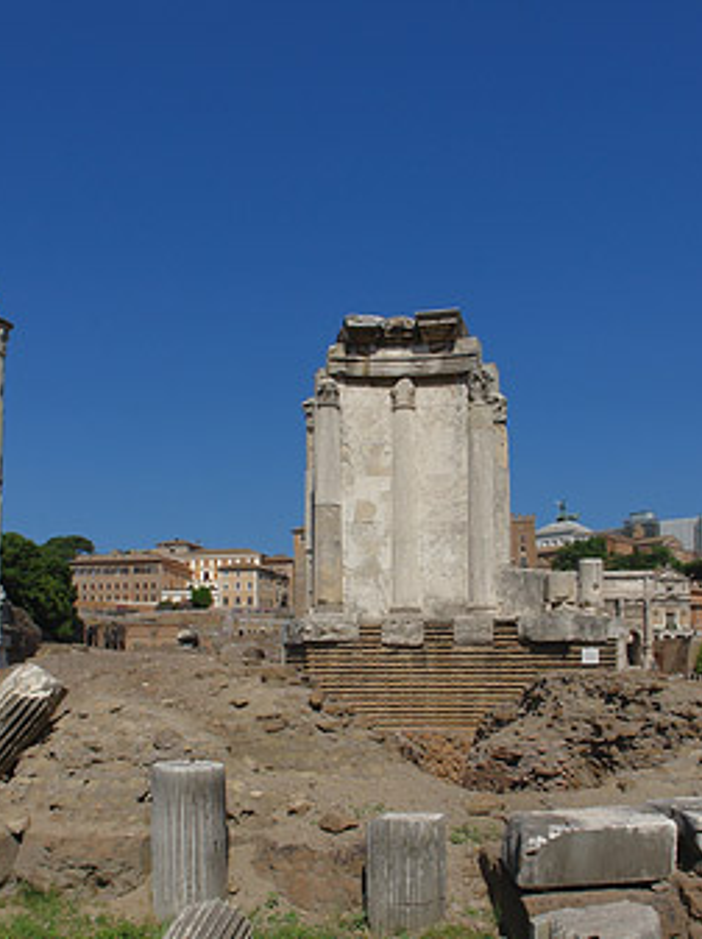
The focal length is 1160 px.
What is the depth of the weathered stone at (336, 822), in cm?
741.8
